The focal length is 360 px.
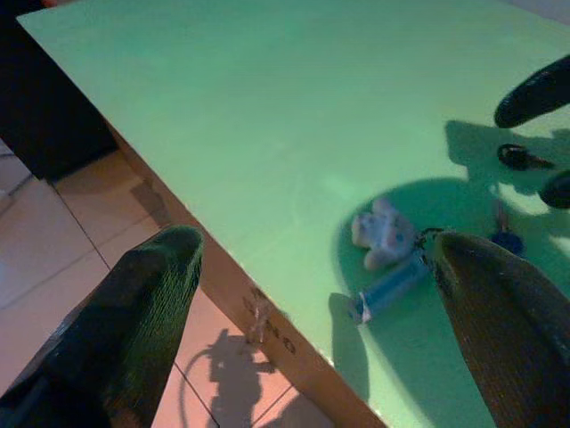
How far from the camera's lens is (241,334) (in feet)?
2.489

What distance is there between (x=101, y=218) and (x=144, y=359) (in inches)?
36.05

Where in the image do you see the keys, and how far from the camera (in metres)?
[387, 258], 0.216 metres

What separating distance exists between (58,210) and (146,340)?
0.977 meters

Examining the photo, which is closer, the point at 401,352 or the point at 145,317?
the point at 145,317

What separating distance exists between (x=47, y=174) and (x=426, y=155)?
928 millimetres

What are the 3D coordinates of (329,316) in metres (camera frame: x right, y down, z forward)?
(0.022, 0.055, 0.207)

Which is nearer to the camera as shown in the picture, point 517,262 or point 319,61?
point 517,262

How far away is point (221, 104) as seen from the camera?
311 millimetres

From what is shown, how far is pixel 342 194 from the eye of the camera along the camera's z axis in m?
0.260

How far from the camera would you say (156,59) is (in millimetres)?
346

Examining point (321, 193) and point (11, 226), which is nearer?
point (321, 193)

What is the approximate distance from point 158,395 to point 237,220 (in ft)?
0.554

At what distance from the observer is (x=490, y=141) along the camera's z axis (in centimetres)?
29.9

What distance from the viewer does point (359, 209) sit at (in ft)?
0.828

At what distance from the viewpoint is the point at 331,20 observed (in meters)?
0.408

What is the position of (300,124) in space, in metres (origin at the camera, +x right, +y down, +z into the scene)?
(0.007, -0.079, 0.300)

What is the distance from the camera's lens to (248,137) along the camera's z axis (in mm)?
289
